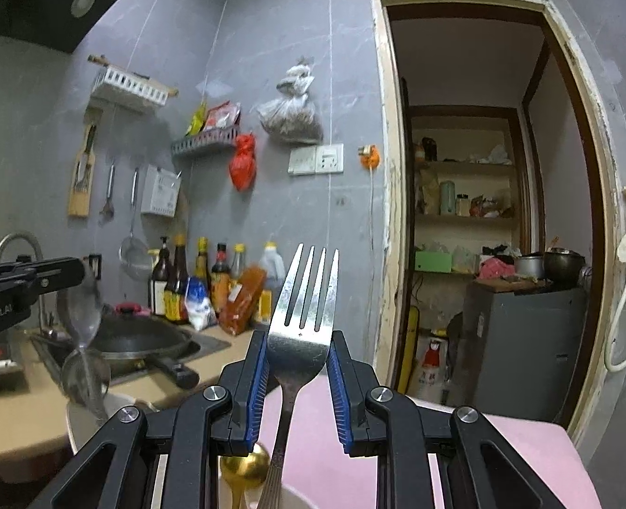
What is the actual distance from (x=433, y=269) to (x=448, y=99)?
123.4 centimetres

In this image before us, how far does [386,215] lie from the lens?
2.455 ft

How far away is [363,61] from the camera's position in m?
0.76

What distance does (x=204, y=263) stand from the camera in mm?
878

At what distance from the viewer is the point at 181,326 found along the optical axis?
752mm

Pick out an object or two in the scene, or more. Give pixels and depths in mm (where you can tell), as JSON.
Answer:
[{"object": "silver spoon", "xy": [84, 317], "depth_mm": 145}, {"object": "steel fork", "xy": [304, 308]}, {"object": "gold spoon", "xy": [245, 467], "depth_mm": 108}, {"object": "white container", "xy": [79, 420], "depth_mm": 119}]

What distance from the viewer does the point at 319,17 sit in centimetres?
82.0

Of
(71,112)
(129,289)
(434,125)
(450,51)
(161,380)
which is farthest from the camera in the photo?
(434,125)

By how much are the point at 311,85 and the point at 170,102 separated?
1.767 feet

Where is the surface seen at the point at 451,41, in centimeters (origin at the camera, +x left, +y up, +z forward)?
(-92.4, 137.6, 131.5)

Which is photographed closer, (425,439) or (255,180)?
(425,439)

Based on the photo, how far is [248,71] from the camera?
36.92 inches

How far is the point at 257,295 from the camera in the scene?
0.76m

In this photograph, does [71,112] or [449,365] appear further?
[449,365]

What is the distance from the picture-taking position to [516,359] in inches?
33.82

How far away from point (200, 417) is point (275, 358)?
0.147 feet

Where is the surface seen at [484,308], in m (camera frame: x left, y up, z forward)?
(-0.702, -0.212, 1.011)

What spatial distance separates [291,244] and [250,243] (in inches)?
5.86
